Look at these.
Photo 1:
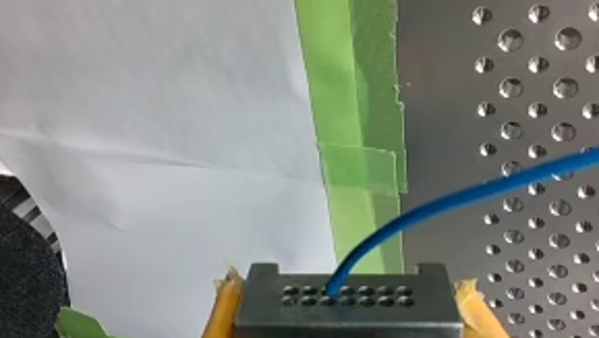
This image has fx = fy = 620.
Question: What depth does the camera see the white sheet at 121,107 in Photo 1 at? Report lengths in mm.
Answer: 365

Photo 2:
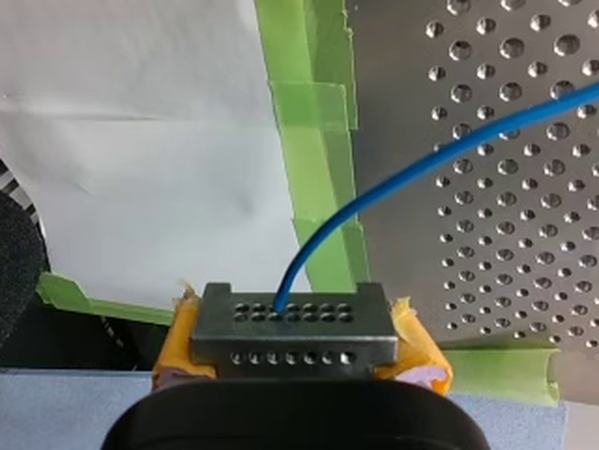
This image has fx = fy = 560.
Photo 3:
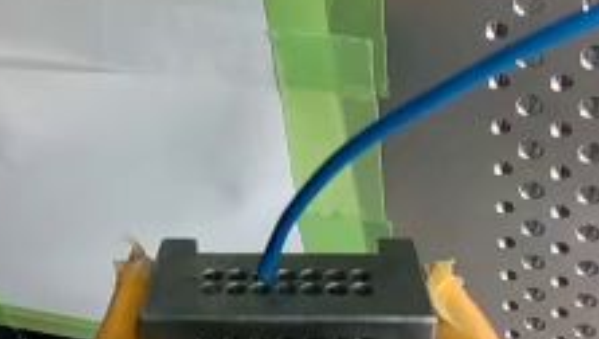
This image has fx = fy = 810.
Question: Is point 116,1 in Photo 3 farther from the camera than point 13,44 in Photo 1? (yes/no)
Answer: No.

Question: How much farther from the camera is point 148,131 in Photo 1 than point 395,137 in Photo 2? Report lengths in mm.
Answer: 83

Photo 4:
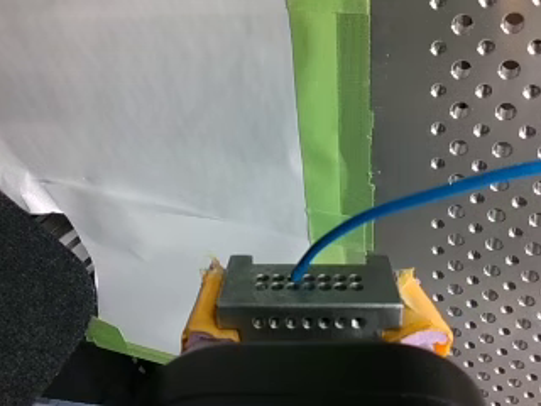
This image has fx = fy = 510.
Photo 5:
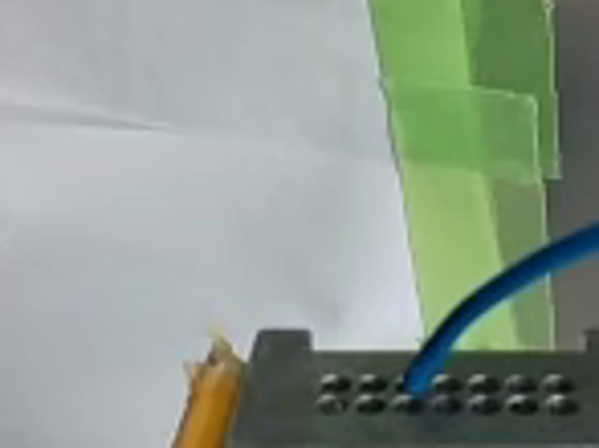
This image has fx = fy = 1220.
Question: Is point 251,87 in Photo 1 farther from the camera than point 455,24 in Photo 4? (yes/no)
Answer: Yes.

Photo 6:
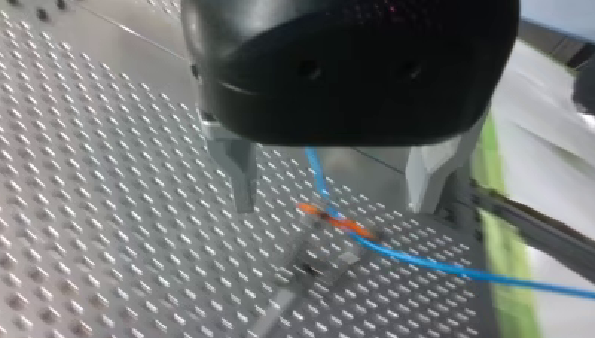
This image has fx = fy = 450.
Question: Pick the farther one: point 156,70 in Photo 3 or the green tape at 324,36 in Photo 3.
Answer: point 156,70 in Photo 3

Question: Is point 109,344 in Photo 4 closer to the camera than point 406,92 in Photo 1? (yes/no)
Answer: No.

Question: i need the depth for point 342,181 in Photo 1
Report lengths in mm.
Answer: 314

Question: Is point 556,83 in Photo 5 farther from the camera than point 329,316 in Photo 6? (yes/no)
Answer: No.

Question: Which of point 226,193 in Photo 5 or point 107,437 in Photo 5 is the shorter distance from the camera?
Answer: point 226,193 in Photo 5

